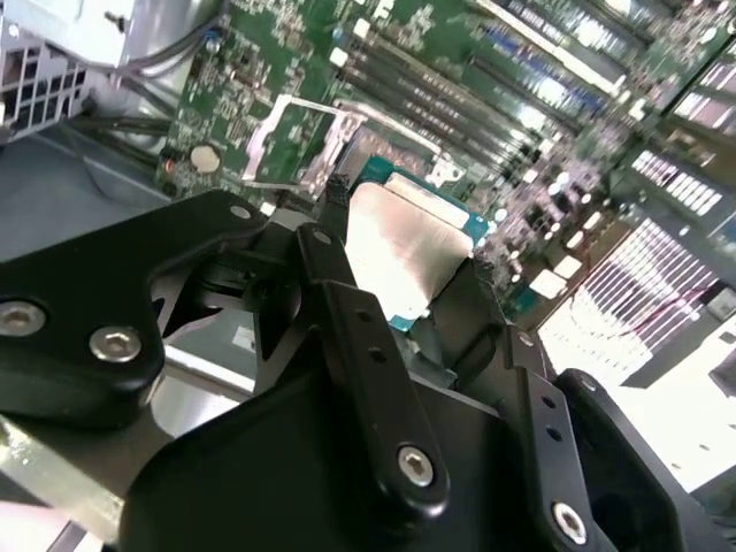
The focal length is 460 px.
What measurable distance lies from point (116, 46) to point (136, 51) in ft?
0.278

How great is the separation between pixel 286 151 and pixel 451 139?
115 millimetres

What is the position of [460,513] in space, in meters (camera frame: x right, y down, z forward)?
(0.014, 0.035, 0.065)

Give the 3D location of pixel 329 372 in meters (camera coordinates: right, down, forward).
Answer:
(-0.006, 0.017, 0.078)

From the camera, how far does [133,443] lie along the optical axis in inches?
2.43

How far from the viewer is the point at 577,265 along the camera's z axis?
334 millimetres

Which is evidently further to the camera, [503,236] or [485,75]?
[503,236]

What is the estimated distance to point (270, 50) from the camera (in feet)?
0.950

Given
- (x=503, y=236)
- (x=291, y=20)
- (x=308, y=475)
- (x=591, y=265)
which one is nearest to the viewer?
(x=308, y=475)

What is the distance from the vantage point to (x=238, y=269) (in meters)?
0.101

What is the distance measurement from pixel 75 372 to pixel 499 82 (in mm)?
301

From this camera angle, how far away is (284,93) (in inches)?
11.93

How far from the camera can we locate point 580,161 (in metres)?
0.321

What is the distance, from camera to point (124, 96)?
0.322 metres

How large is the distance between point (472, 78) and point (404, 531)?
29.2cm

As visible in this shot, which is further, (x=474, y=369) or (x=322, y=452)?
(x=474, y=369)

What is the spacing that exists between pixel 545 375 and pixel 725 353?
17.0 centimetres

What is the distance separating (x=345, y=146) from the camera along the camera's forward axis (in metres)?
0.316

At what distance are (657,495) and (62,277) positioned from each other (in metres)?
0.107

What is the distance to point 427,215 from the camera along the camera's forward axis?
14.0 cm

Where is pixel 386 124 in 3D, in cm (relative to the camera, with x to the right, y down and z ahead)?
(1.4, -10.2, 31.1)

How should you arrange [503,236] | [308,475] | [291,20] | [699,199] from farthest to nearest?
[503,236] > [291,20] > [699,199] > [308,475]

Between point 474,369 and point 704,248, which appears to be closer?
point 474,369
